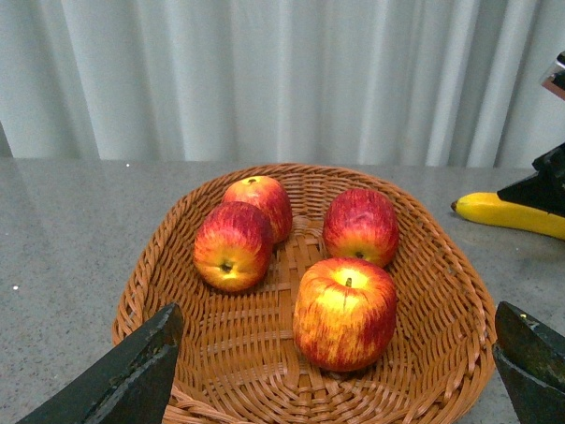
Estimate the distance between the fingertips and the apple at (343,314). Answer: Roughly 12.3 centimetres.
